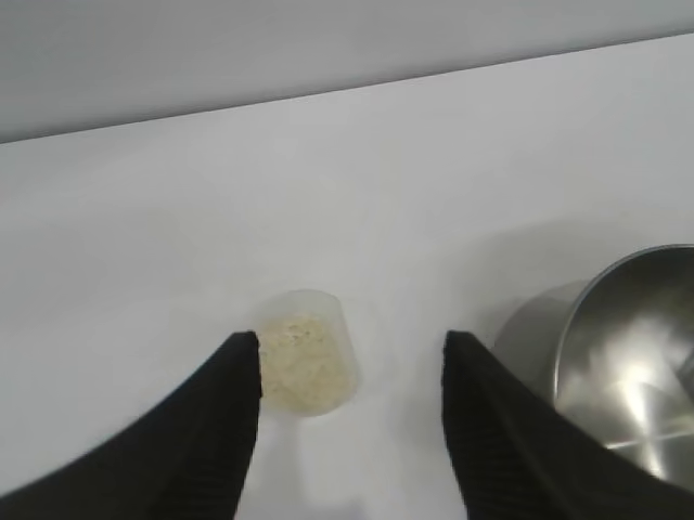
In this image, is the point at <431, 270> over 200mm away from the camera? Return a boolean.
True
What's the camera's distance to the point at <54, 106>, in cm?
I'd estimate 40.2cm.
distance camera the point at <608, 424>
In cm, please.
37.6cm or so.
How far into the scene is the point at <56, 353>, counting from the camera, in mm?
Depth: 357mm.
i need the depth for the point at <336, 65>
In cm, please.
46.4cm from the camera.
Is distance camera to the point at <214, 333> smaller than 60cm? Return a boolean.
True
